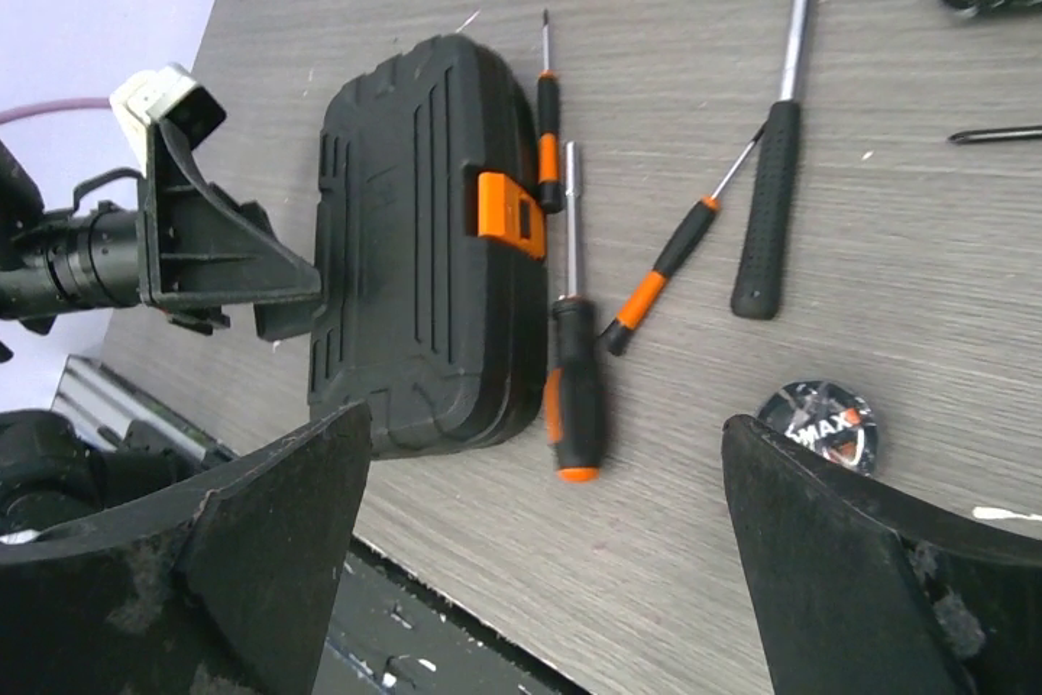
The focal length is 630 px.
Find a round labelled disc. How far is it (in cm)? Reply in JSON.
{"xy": [822, 424], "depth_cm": 25.8}
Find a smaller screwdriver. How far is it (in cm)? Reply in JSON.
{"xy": [659, 278], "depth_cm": 32.5}
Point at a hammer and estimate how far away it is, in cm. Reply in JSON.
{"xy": [772, 188], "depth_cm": 29.2}
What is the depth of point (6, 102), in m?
0.630
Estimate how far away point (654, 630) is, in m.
0.302
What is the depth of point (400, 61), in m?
0.383
